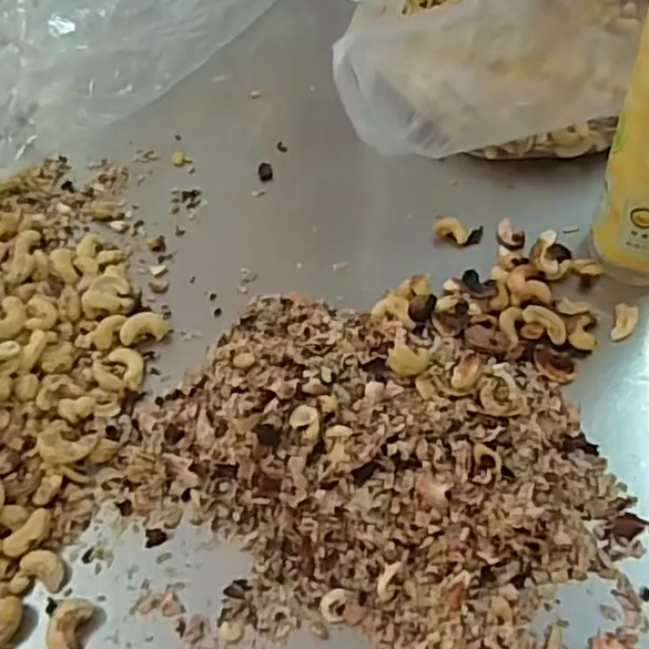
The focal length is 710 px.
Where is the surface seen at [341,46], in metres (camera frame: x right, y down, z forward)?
(0.010, -0.164, 0.407)

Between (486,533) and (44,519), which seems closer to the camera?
(486,533)

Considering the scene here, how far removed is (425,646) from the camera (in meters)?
0.327

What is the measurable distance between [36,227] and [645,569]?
418mm

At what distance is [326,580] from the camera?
13.71 inches

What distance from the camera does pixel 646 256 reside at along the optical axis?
40.0cm

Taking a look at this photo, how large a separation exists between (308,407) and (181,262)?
0.160 meters

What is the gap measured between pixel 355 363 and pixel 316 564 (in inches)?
4.04

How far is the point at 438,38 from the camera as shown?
0.534 meters

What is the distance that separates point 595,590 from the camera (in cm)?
33.3

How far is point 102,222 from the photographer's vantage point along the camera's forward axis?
505 millimetres

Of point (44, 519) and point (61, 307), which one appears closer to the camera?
point (44, 519)

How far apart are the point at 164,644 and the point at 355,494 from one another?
106 mm

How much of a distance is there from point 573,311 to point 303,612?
22.2 centimetres

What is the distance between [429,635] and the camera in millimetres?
328

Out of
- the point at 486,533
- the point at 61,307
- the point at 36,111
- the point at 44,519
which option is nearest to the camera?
the point at 486,533

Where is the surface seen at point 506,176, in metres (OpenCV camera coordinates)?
(0.135, -0.109, 0.508)

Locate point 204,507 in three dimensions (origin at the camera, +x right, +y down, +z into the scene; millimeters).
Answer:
(-59, 91, 381)

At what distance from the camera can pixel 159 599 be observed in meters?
0.359

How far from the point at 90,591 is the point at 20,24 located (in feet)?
1.502

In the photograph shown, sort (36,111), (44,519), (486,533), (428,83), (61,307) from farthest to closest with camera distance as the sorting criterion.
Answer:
1. (36,111)
2. (428,83)
3. (61,307)
4. (44,519)
5. (486,533)

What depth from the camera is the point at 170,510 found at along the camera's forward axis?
0.382m

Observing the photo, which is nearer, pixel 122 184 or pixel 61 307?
pixel 61 307
